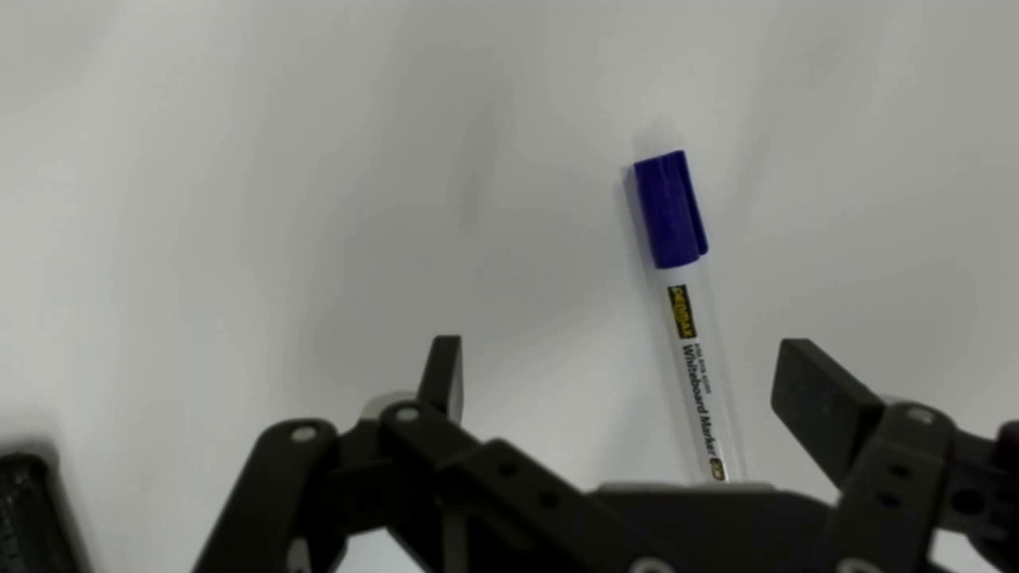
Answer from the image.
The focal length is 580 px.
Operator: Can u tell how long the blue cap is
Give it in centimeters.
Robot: 3.8 centimeters
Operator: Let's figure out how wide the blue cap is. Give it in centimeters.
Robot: 2.0 centimeters
